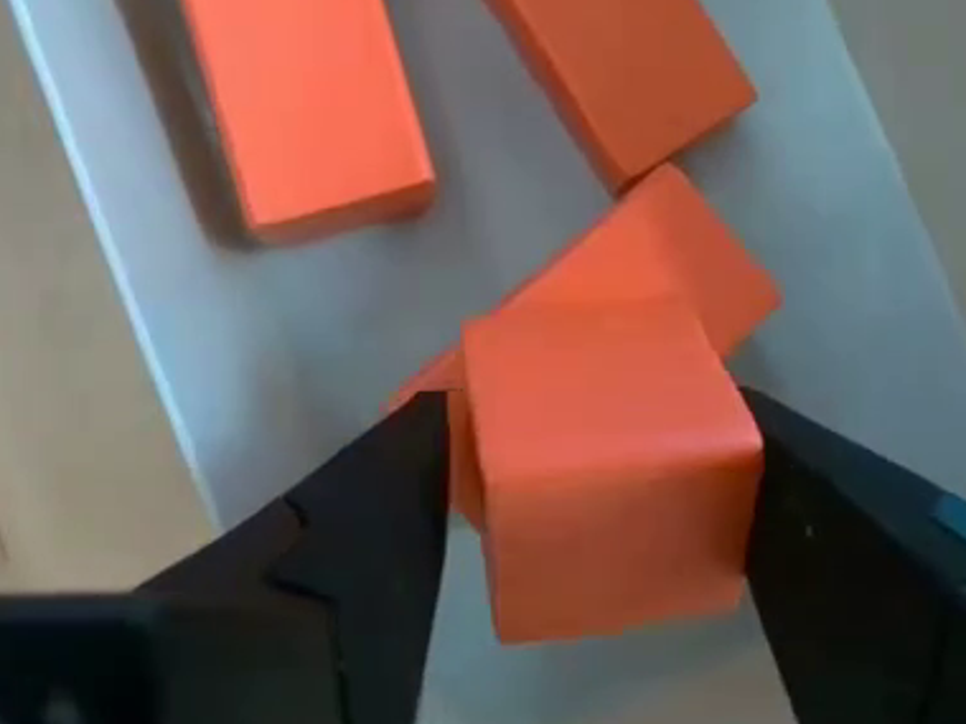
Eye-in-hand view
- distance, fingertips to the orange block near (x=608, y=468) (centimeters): 2.3
